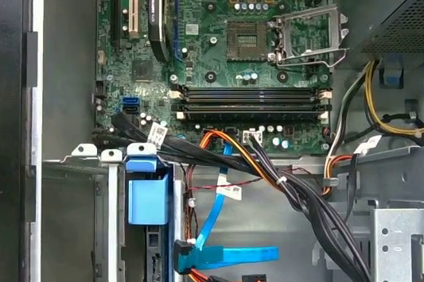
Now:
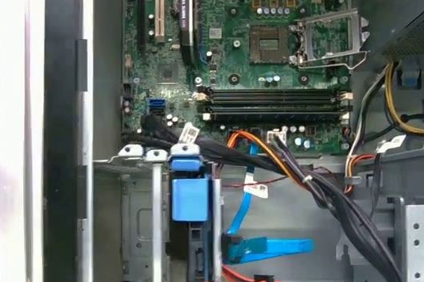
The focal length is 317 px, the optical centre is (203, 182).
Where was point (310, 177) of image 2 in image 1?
[284, 178]
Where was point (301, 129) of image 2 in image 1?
[278, 128]
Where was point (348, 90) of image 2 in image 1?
[327, 89]
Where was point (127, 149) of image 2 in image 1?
[81, 149]
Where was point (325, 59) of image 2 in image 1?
[305, 56]
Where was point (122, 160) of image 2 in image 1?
[80, 160]
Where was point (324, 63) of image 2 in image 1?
[304, 61]
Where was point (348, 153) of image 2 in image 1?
[327, 154]
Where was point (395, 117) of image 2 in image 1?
[375, 117]
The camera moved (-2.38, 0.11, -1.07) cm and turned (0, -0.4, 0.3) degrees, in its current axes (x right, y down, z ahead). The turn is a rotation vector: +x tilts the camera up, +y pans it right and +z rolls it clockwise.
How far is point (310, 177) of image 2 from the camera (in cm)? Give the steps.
In image 1: (284, 178)
Lens distortion: small
Corrected for the turn = (284, 178) rotated by (0, 0.4, -0.3) degrees = (286, 178)
Disparity in x = 286 - 310 = -24 px
Pixels from centre = 286 - 203 = 83 px
Depth = (focal length · move right - pixels from centre · move ahead) / disparity = (317 · (-2.38) - 83 · (-1.07)) / (-24) = (-754.46 - (-88.81)) / (-24) = -665.65 / (-24) = 27.7 cm
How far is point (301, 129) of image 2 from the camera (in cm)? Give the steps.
In image 1: (278, 128)
Lens distortion: small
Corrected for the turn = (278, 128) rotated by (0, 0.4, -0.3) degrees = (280, 128)
Disparity in x = 280 - 301 = -21 px
Pixels from centre = 280 - 203 = 77 px
Depth = (focal length · move right - pixels from centre · move ahead) / disparity = (317 · (-2.38) - 77 · (-1.07)) / (-21) = (-754.46 - (-82.39)) / (-21) = -672.07 / (-21) = 32.0 cm
